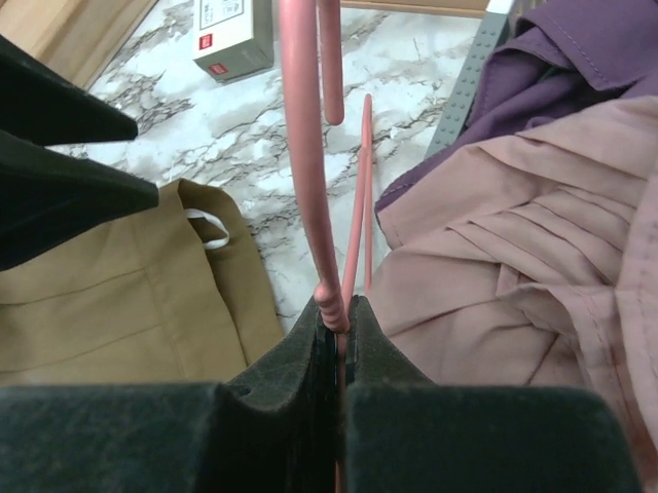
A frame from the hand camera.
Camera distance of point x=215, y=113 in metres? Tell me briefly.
Roughly 0.381m from the viewpoint.
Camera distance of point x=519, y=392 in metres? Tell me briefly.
Roughly 0.032m from the viewpoint.
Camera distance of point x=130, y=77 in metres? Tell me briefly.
Roughly 0.438m from the viewpoint.
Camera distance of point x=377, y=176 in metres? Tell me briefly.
Roughly 0.305m from the viewpoint.
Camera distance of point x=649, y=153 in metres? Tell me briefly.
Roughly 0.116m from the viewpoint.
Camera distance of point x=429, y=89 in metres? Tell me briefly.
Roughly 0.304m from the viewpoint.
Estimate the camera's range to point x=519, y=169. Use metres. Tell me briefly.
It's about 0.170m away.
